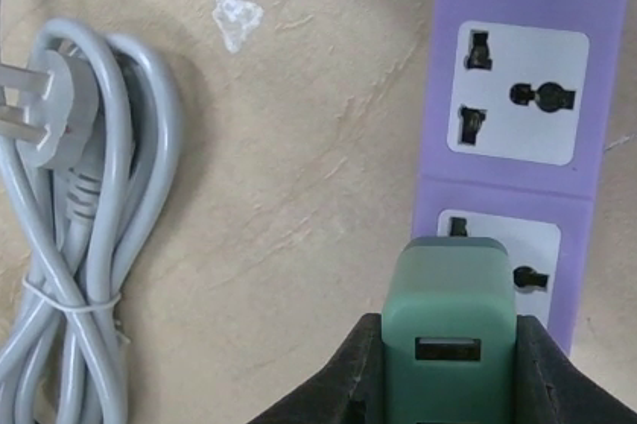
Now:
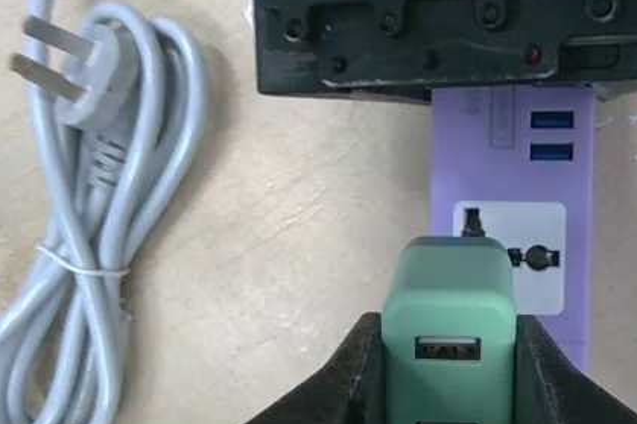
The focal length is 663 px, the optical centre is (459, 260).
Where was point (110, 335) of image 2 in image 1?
[108, 364]
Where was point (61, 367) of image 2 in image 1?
[64, 395]
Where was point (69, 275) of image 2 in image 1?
[58, 312]
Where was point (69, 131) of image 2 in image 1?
[36, 169]
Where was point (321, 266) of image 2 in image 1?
[316, 291]
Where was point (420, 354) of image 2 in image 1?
moved
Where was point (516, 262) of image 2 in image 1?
hidden
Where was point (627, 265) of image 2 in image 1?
out of view
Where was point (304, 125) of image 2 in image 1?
[288, 142]
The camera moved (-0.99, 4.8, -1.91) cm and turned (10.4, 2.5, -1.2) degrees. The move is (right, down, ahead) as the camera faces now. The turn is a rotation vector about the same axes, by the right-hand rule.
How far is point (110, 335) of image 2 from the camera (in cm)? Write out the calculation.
Same point in image 1: (108, 364)
Lens distortion: small
Without the rotation = (108, 364) rotated by (-10.4, -2.5, 1.2) degrees = (49, 488)
Disparity in y = 488 - 335 = 153 px
Pixels from centre = 488 - 260 = 228 px
Depth = (focal length × move down - pixels from centre × move ahead) / disparity = (663 × 4.8 - 228 × (-1.91)) / 153 = (3182.4 - (-435.48)) / 153 = 3617.88 / 153 = 23.6 cm
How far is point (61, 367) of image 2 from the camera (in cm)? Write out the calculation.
Same point in image 1: (64, 395)
Lens distortion: small
Without the rotation = (64, 395) rotated by (-10.4, -2.5, 1.2) degrees = (-4, 523)
Disparity in y = 523 - 367 = 156 px
Pixels from centre = 523 - 260 = 263 px
Depth = (focal length × move down - pixels from centre × move ahead) / disparity = (663 × 4.8 - 263 × (-1.91)) / 156 = (3182.4 - (-502.33)) / 156 = 3684.73 / 156 = 23.6 cm
